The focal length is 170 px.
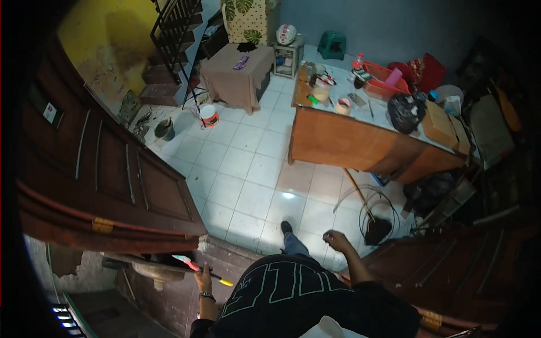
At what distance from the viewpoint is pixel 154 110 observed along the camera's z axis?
2072mm

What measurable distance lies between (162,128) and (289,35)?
1.985 m

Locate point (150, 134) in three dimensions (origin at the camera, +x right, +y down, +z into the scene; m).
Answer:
(-1.723, -0.480, 1.810)

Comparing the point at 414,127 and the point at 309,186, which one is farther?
the point at 309,186

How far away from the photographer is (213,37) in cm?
227.9

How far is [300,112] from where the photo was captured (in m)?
0.926

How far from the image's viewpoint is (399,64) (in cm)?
165.7

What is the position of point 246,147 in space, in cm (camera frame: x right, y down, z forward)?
(-34.2, -23.3, 178.1)

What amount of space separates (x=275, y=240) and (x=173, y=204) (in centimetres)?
90.2

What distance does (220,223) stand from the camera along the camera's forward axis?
1.491 m

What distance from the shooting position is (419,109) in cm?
67.0

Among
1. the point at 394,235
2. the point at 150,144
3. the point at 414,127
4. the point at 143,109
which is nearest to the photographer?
the point at 414,127

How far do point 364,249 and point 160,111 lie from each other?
10.227ft

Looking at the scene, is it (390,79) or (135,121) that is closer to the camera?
(390,79)

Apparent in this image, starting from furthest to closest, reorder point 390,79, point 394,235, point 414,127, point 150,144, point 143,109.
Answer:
point 143,109 > point 150,144 > point 394,235 > point 390,79 > point 414,127

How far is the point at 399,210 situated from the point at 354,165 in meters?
0.793

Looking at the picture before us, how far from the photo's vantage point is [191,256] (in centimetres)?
112.9

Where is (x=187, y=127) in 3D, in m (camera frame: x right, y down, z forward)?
(-1.165, -0.546, 1.918)

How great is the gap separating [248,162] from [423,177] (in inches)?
73.08

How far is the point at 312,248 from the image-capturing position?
1386 millimetres

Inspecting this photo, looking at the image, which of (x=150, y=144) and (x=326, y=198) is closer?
(x=326, y=198)

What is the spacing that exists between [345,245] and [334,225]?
3.271 feet

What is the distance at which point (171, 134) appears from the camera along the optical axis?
183.8 cm
